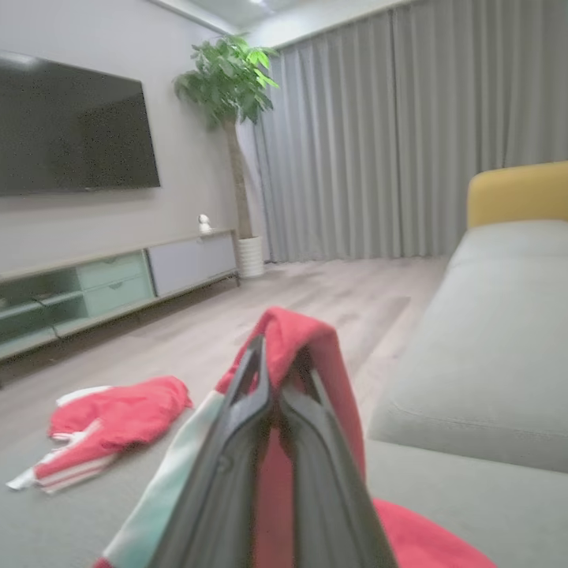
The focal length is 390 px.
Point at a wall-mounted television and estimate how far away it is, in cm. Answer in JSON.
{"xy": [53, 119], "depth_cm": 212.9}
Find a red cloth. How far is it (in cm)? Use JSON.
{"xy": [427, 547], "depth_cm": 25.7}
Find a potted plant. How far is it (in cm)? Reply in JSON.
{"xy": [225, 84], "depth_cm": 302.5}
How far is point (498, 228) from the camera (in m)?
2.115
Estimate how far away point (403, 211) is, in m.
3.540
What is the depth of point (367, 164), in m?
3.579
